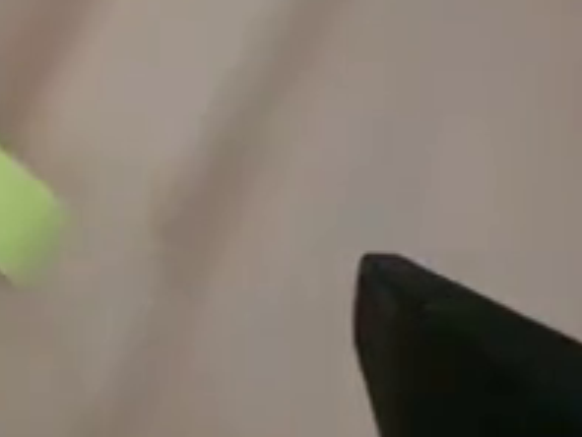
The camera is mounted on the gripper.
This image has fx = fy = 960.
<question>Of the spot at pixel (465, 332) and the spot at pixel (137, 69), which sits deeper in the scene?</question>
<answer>As for the spot at pixel (465, 332) and the spot at pixel (137, 69), the farther away is the spot at pixel (137, 69).</answer>
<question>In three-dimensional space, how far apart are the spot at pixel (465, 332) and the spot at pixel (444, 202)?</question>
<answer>From the spot at pixel (465, 332) to the spot at pixel (444, 202) it is 12.6 centimetres.</answer>
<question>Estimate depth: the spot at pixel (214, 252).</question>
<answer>Looking through the camera, the spot at pixel (214, 252) is about 20.3 centimetres away.</answer>
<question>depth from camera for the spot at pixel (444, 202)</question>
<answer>From the viewpoint of this photo, the spot at pixel (444, 202) is 21.5 centimetres away.</answer>
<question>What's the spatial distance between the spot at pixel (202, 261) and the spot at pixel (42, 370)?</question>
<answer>A straight line from the spot at pixel (202, 261) to the spot at pixel (42, 370) would be 4.0 centimetres long.</answer>
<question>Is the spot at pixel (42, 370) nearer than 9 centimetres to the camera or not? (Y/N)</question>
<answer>N</answer>
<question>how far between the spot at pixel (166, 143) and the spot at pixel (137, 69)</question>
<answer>The real-world distance between the spot at pixel (166, 143) and the spot at pixel (137, 69) is approximately 1.9 centimetres.</answer>
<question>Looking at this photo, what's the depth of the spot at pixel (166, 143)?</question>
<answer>Looking through the camera, the spot at pixel (166, 143) is about 20.8 centimetres away.</answer>
